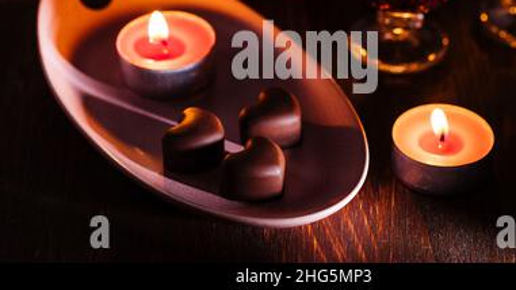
Where along the depth axis is pixel (251, 122), counting from the camera? Report lengths in centimeters. -> 64.8 cm
How far into the scene is the lit tea light candle @ (440, 148), counting from the camera? Report lengths in centimeters. -> 65.0 cm
How far does the camera sit from the heart-shaped chocolate @ (194, 142)? Report lengths in centimeters. -> 63.3 cm
Please report the distance between the lens and the dark chocolate candy @ (253, 171). Report lengths in centimeters. -> 62.2 cm
How far does the lit tea light candle @ (440, 148) sit from the oval plate @ (225, 96)? Report lengths in centimeters. -> 9.4 cm
